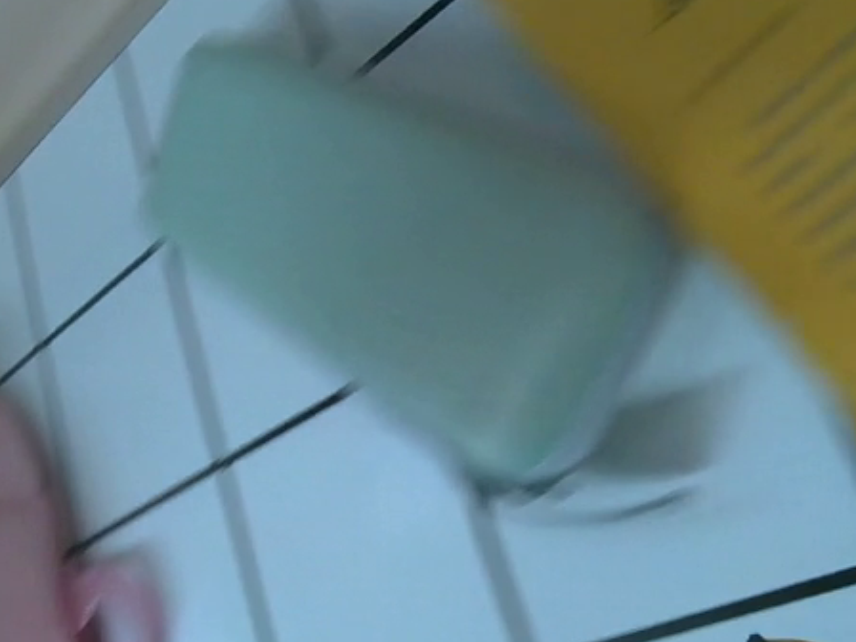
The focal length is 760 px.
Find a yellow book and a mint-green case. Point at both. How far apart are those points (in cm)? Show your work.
Yellow book: at (839, 151), depth: about 16.3 cm
Mint-green case: at (419, 247), depth: about 18.4 cm
Offset in the image plane: about 9.3 cm
Depth offset = 18.4 - 16.3 = 2.1 cm
Distance = sqrt(offset in the image plane^2 + depth offset^2) = sqrt(9.3^2 + 2.1^2) = 9.5 cm
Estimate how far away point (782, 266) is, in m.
0.168
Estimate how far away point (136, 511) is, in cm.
31.3
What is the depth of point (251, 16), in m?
0.290
